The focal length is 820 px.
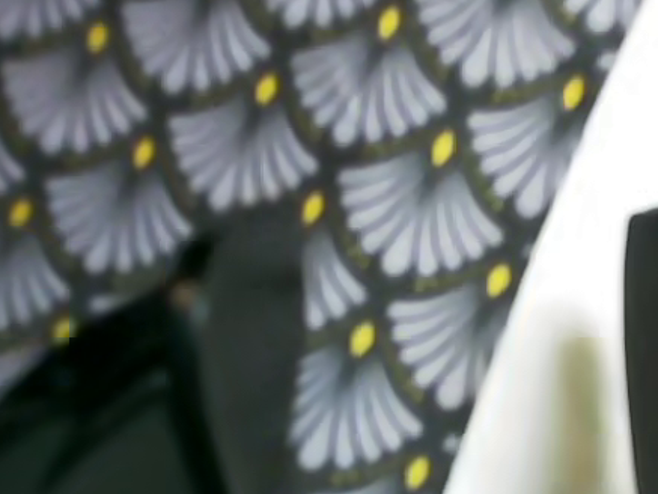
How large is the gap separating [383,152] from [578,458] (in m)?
0.07

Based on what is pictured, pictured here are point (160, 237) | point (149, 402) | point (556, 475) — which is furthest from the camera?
point (160, 237)

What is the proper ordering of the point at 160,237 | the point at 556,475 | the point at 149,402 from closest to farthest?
1. the point at 149,402
2. the point at 556,475
3. the point at 160,237

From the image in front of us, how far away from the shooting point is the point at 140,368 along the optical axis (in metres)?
0.08

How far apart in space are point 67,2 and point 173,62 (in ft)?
0.10

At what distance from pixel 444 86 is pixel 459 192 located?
0.02m

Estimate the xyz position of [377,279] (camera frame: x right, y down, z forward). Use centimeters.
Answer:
(1.0, 0.6, 16.2)

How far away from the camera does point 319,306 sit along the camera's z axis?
0.539ft

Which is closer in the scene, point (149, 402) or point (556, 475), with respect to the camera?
point (149, 402)

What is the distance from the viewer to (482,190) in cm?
15.9

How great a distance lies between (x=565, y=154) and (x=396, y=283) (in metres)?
0.04

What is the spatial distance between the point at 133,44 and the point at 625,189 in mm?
108

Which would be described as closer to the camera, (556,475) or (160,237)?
(556,475)

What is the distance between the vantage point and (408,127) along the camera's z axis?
0.17m

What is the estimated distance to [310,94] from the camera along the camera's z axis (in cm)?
17.3

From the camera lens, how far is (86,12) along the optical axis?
0.19m

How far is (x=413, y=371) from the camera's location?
0.514 ft

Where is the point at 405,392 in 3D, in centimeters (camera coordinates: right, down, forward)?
(1.5, 2.8, 15.6)

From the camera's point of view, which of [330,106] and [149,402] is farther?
[330,106]

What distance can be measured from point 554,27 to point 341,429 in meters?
0.09

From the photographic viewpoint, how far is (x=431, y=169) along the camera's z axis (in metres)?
0.16

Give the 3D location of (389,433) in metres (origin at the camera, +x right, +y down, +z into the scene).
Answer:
(0.012, 0.036, 0.156)

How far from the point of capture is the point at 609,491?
141 mm
